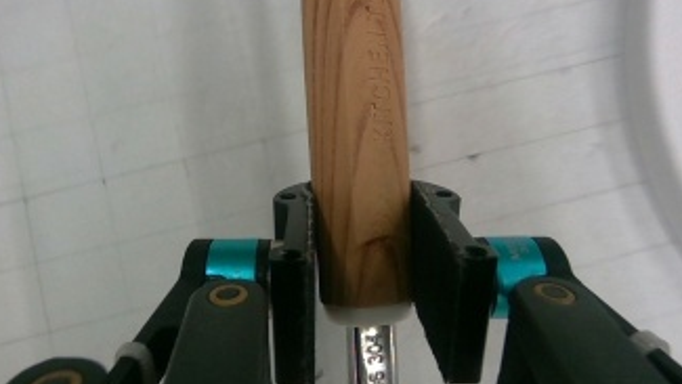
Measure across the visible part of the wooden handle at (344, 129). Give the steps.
True size ~ 2.0 cm
Edges: (309, 131), (405, 126)
Apparent size = sqrt((405 - 309)**2 + (131 - 126)**2) = 96 px
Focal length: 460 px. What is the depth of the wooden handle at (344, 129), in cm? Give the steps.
Depth = focal length * true size / apparent size = 460 * 2.0 / 96 = 9.6 cm
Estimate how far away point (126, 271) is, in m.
0.131
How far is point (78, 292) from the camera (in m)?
0.130
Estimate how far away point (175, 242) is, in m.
0.132
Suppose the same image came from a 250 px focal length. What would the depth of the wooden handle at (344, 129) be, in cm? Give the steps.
Depth = focal length * true size / apparent size = 250 * 2.0 / 96 = 5.2 cm
